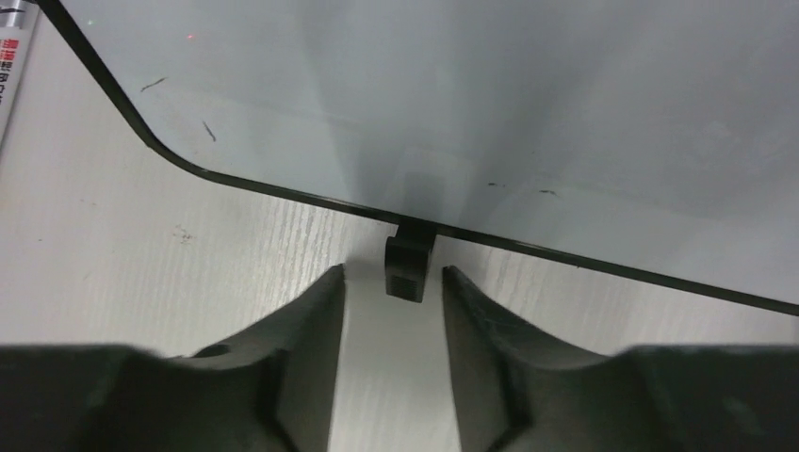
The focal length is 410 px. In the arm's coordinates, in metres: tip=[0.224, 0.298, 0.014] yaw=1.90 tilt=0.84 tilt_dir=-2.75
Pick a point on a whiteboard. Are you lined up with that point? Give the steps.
Whiteboard: pixel (575, 126)
Spot straight below the gripper: (393, 273)
Offset right in the image ~ 0.042 m
Offset up in the image ~ 0.040 m
Image right, in the arm's axes = (cos(yaw), sin(yaw)) = (cos(1.90), sin(1.90)) = (-0.323, 0.946)
Image up, in the arm's axes = (-sin(yaw), cos(yaw)) = (-0.946, -0.323)
Move = offset right * image right + offset up * image up = 0.042 * (-0.323, 0.946) + 0.040 * (-0.946, -0.323) = (-0.051, 0.027) m
Target = tip + move = (0.224, 0.298) + (-0.051, 0.027) = (0.173, 0.325) m
Distance to move = sqrt((-0.051)**2 + 0.027**2) = 0.058 m
Lined up (within 0.02 m)? 0.058 >= 0.02, so no
